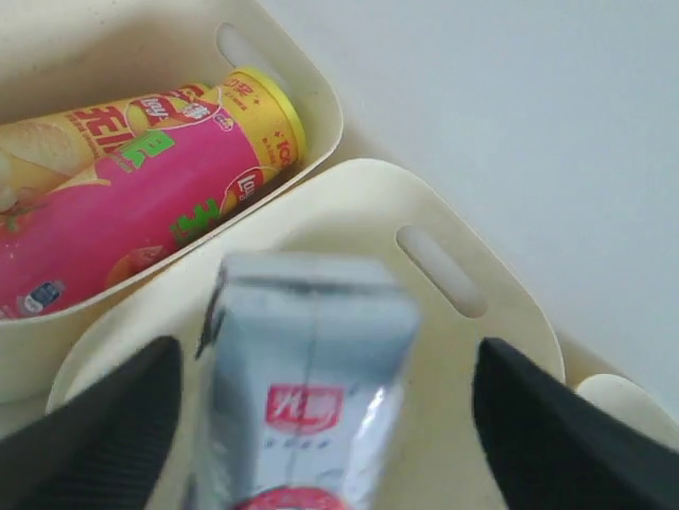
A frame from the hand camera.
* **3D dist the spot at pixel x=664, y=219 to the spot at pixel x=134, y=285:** 24.7 centimeters.
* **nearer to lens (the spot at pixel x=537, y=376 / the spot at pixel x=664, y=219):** The spot at pixel x=537, y=376.
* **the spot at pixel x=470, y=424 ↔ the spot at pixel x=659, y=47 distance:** 22.5 centimeters.
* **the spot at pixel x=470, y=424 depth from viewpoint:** 32.1 centimeters.
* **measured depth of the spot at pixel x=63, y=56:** 33.1 centimeters.
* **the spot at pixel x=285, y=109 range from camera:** 30.7 centimeters.
